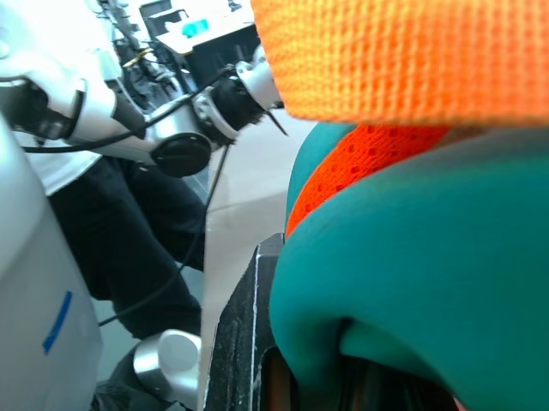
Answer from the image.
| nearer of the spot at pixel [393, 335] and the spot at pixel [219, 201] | the spot at pixel [393, 335] |
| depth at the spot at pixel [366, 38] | 0.041 m |
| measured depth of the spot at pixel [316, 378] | 0.059 m |
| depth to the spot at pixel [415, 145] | 0.050 m |
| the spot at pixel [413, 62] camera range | 0.040 m |
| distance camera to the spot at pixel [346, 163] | 0.057 m |
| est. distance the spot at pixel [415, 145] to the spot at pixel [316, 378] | 0.043 m |
